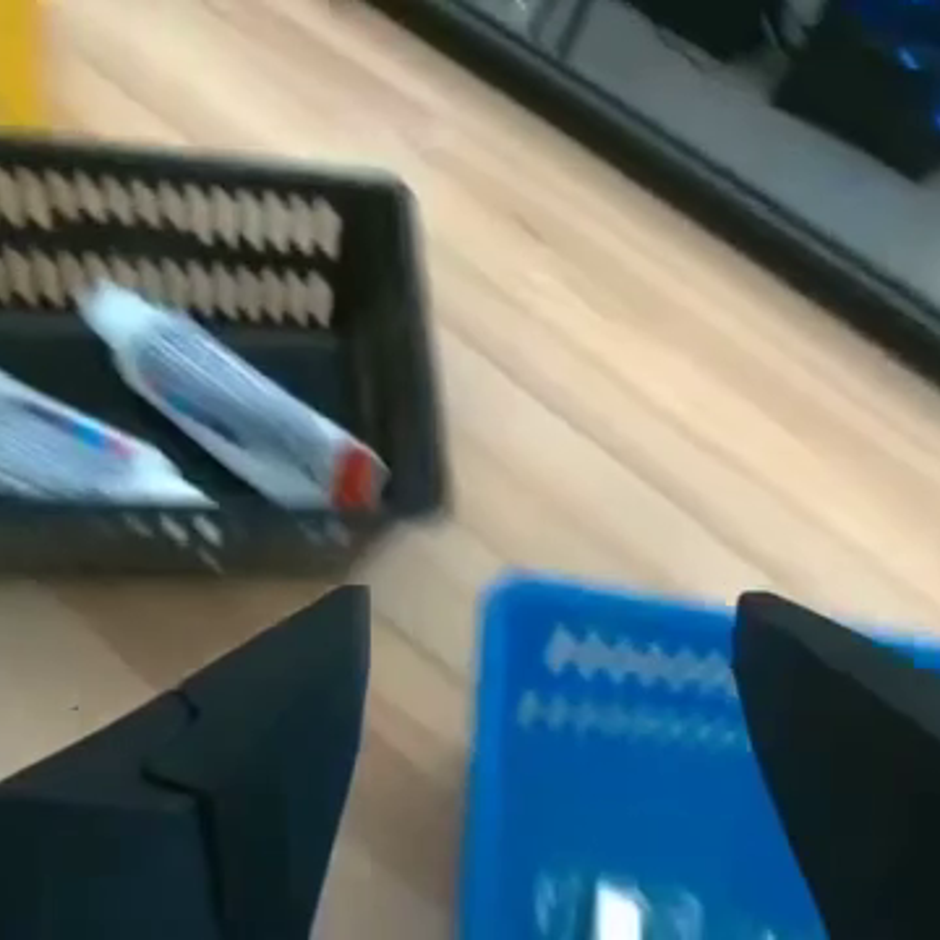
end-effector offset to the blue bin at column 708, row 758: 0.04 meters right, then 0.09 meters down, then 0.08 meters forward
